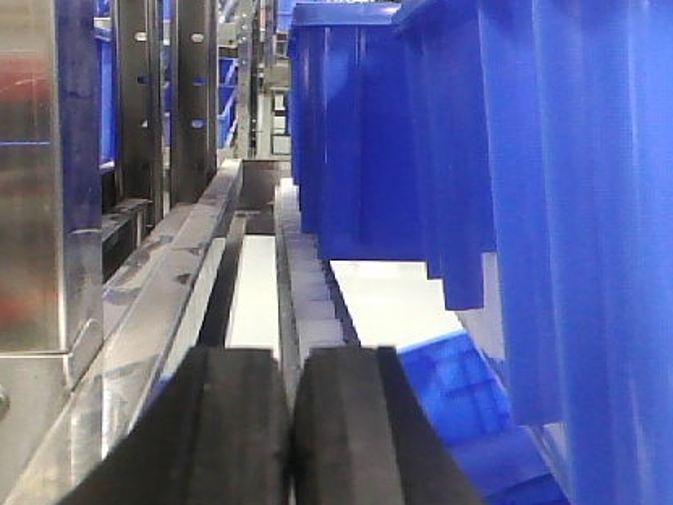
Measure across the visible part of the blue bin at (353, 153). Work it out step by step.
True size ≈ 17.0 cm
Edge pixels: (341, 3), (362, 258)
Apparent size = √((362 − 341)² + (258 − 3)²) = 256 px
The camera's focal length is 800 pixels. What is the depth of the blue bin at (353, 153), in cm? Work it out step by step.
Distance from the camera = focal length × true size / apparent size = 800 × 17.0 / 256 = 53.1 cm
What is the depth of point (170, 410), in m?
0.092
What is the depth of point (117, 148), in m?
0.826
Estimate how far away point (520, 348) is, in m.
0.250
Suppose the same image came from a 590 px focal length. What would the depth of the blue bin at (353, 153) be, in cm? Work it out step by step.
Distance from the camera = focal length × true size / apparent size = 590 × 17.0 / 256 = 39.2 cm
